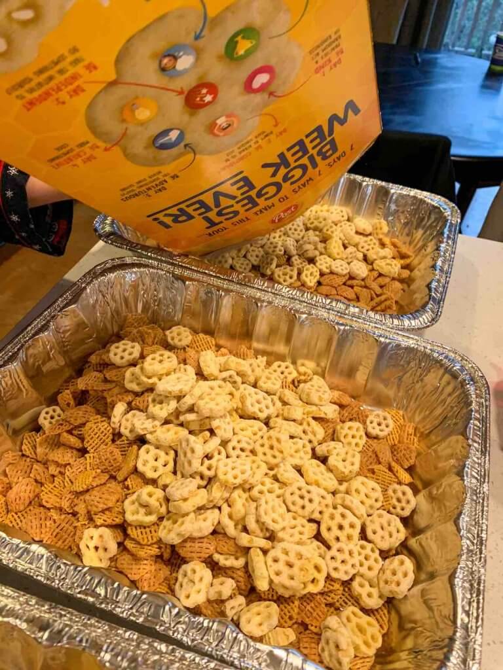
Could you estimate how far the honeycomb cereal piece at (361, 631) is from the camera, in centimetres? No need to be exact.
~40cm.
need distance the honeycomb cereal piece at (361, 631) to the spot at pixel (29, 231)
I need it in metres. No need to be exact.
~0.35m.
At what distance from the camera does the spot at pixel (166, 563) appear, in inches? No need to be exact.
~17in.
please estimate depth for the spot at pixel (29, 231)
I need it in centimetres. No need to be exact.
~54cm.
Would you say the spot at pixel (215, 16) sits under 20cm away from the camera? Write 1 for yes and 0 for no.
0
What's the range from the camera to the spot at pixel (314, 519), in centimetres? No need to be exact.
~43cm.
